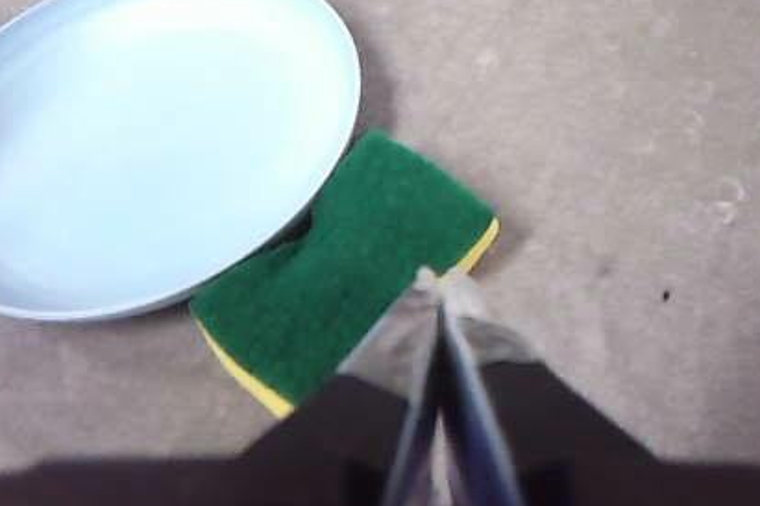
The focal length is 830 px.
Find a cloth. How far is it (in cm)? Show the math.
Pixel: (344, 253)
Edges: (234, 376), (447, 173)
Span in pixels = √((447 − 234)² + (376 − 173)²) = 294 px
Actual span ≈ 10.2 cm
Depth = focal length × actual span / span in pixels = 830 × 10.2 / 294 = 28.8 cm
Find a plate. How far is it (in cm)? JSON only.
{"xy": [134, 132], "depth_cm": 38.3}
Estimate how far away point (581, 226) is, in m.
0.333
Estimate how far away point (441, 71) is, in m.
0.395
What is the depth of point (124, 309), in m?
0.300
